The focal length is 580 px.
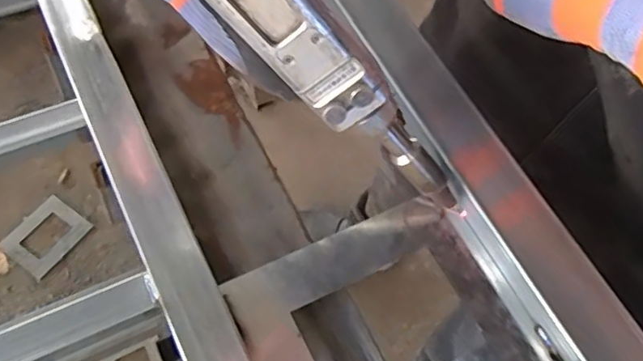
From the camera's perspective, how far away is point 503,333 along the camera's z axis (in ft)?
1.054

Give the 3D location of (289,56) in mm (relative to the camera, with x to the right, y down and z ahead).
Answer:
(-14, -52, 242)

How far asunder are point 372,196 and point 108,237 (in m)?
0.540

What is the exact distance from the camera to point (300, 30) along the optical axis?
23.7 cm

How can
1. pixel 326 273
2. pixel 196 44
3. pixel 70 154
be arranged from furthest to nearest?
pixel 70 154
pixel 196 44
pixel 326 273

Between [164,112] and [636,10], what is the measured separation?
11.93 inches

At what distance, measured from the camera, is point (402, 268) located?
1271 millimetres

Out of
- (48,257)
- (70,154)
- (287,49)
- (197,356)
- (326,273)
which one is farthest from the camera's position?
(70,154)

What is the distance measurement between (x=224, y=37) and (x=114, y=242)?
0.983 metres

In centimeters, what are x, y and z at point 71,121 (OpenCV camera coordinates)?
(-14.8, -3.5, 33.5)

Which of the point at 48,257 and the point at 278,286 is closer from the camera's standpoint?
the point at 278,286

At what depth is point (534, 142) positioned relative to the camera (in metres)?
0.499

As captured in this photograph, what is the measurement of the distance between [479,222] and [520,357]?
77 millimetres

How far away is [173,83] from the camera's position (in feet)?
1.439

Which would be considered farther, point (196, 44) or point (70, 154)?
point (70, 154)

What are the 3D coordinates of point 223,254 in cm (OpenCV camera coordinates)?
(-6.5, 4.9, 37.9)

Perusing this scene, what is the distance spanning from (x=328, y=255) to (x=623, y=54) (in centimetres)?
18.3

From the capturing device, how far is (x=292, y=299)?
0.312 metres

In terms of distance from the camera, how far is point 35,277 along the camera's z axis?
3.659 feet

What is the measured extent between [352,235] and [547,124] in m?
0.238

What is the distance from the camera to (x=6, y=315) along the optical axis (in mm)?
1067

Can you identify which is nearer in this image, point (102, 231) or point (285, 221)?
point (285, 221)

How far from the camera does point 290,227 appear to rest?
40.0 cm
